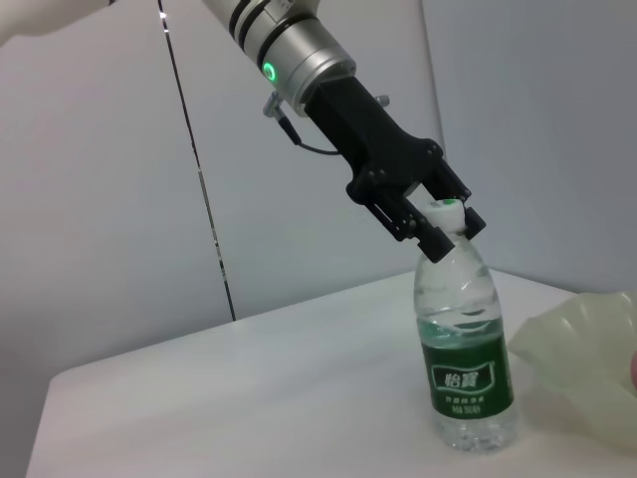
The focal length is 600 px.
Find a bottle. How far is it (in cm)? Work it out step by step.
Pixel: (464, 339)
Edge pixels: (441, 200), (479, 451)
Apparent span = sqrt((479 - 441)^2 + (451 - 200)^2) = 254 px
Real span ≈ 18.2 cm
Depth = focal length * real span / apparent span = 600 * 18.2 / 254 = 43.0 cm
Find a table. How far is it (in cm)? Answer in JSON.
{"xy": [249, 397], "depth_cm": 59.3}
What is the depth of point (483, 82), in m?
0.777
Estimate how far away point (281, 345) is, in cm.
71.8
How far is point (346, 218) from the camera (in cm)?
89.2
